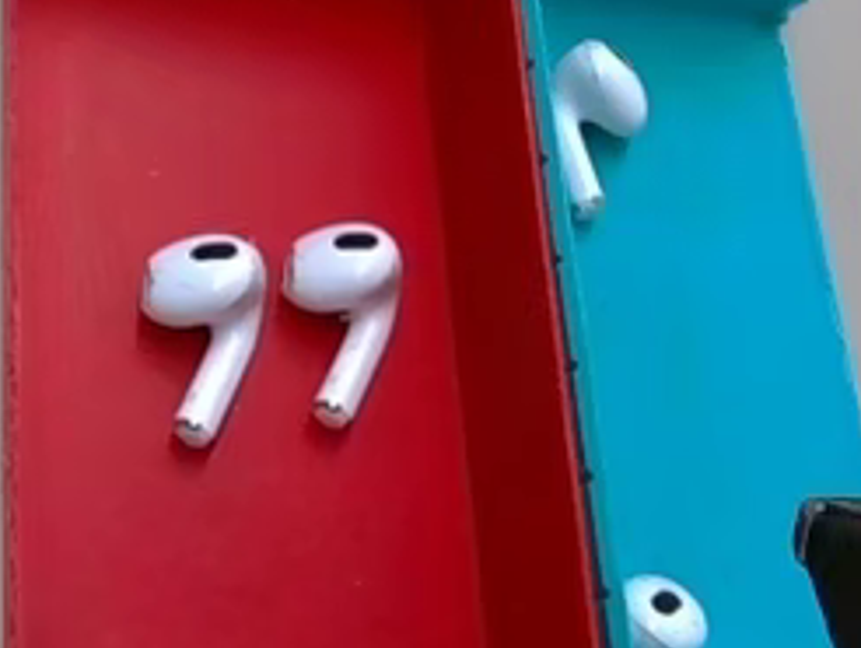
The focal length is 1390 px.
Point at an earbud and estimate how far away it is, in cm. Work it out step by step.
Position in the image: (208, 281)
Endpoints: (203, 236), (203, 446)
Apparent span = 446 - 236 = 210 px
Real span ≈ 3.2 cm
Depth = focal length · real span / apparent span = 1390 · 3.2 / 210 = 21.2 cm
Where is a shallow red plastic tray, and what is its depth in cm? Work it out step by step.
Position in the image: (292, 621)
Endpoints: (8, 299), (554, 295)
Apparent span = √((554 - 8)² + (299 - 295)²) = 546 px
Real span ≈ 8.0 cm
Depth = focal length · real span / apparent span = 1390 · 8.0 / 546 = 20.4 cm
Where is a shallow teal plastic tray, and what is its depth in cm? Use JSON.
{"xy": [719, 418], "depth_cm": 23.4}
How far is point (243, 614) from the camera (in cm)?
19.8
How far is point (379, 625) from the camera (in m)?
0.204
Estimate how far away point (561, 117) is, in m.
0.239
